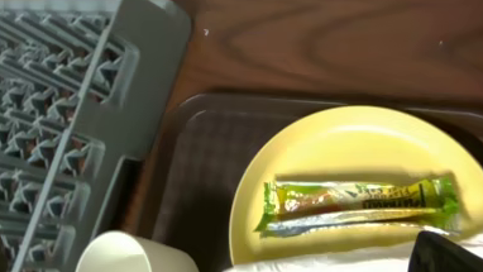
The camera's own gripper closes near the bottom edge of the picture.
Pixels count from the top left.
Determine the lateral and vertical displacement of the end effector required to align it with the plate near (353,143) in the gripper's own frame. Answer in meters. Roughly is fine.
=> Move the gripper 0.12 m to the right and 0.08 m down.
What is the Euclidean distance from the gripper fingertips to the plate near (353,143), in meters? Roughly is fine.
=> About 0.25 m straight-line.
